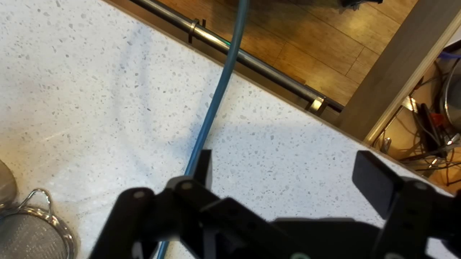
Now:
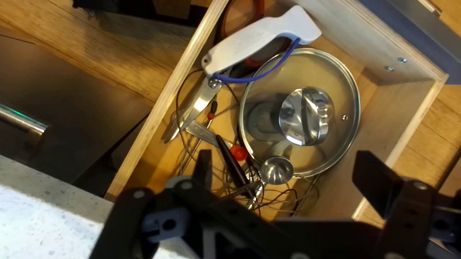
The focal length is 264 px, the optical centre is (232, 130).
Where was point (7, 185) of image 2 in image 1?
[349, 136]
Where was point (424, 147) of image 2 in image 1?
out of view
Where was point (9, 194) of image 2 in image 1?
[350, 142]
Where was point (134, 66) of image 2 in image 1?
[253, 37]
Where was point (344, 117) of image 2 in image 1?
out of view
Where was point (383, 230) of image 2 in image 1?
on the gripper
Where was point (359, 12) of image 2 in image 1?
out of view
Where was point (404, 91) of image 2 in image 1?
out of view
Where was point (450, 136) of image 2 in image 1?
out of view
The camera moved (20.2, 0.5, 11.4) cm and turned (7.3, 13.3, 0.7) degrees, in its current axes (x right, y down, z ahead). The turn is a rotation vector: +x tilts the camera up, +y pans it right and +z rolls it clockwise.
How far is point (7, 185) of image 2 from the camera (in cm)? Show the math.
In image 1: (349, 136)
Lens distortion: small
With the camera's turn undone = (349, 136) rotated by (-7.3, -13.3, -0.7) degrees = (282, 167)
Parallax in x = 282 - 7 = 275 px
Pixels from centre = 282 - 232 = 50 px
Depth = (focal length × move right - pixels from centre × move ahead) / parallax = (264 × 20.2 - 50 × 11.4) / 275 = (5332.8 - 570) / 275 = 4762.8 / 275 = 17.3 cm
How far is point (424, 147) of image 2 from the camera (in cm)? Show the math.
In image 1: out of view, so can't triangulate
Depth by eye ≈ 134.4 cm
